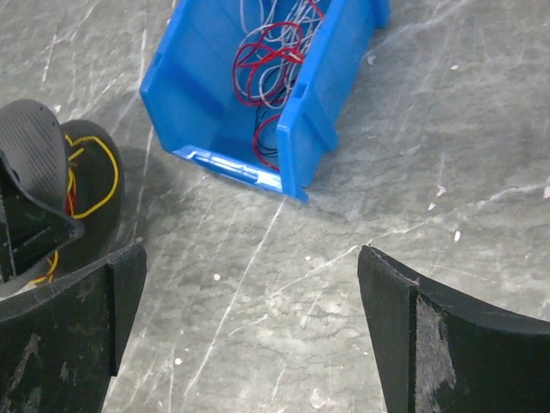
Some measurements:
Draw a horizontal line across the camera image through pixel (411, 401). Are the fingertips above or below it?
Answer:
above
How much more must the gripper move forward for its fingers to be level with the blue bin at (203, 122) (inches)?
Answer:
9.6
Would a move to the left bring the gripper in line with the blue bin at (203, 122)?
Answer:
yes
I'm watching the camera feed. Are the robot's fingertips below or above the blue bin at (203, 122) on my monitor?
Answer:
below
